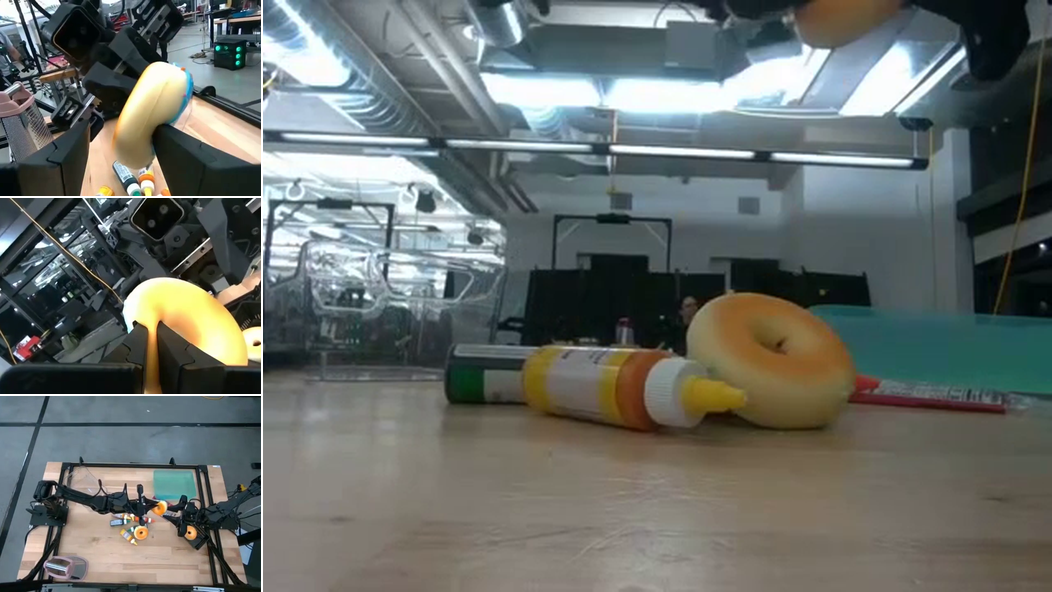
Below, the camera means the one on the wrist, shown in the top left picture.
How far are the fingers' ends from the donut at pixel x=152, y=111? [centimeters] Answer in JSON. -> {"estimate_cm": 2.2}
